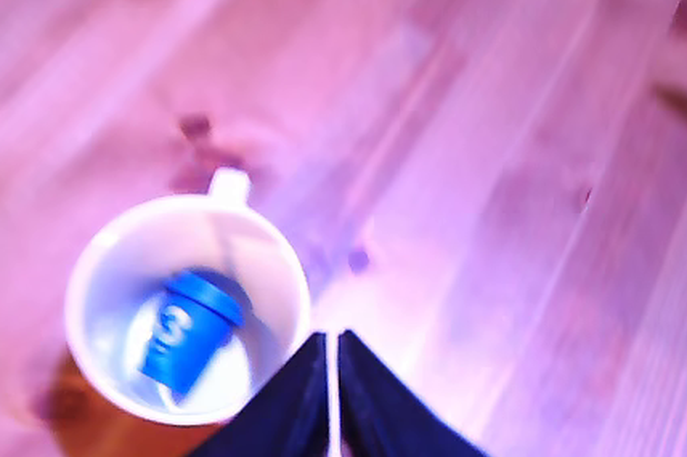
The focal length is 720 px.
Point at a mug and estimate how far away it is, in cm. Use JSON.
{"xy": [162, 236], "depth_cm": 28.1}
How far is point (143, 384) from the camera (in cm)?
29.2
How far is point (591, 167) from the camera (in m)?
0.402
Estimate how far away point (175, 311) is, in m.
0.287
